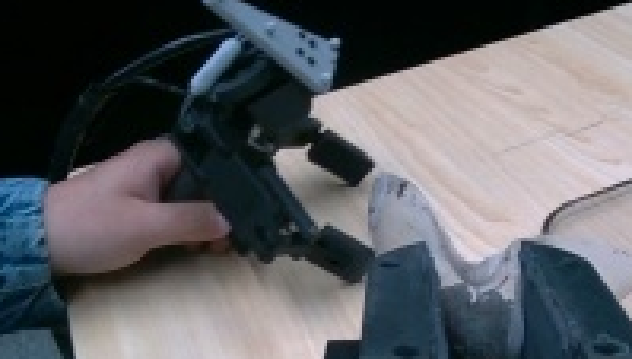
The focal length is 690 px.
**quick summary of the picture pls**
Someone holds a black mechanical gripper-like device above a wood-grain tabletop, with the camera's own gripper jaws at the lower right and a dark background.

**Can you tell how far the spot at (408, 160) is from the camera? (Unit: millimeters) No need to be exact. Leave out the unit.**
485

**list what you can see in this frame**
A hand in a blue sleeve, a black two-fingered device with a grey plate, cables, a light wood surface, dark gripper jaws and a worn whitish piece between them.

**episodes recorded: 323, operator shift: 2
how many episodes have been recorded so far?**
323 episodes

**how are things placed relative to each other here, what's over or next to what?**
A hand is holding a black two-fingered device over a light wooden surface.

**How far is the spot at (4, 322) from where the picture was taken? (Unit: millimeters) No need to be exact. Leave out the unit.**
398

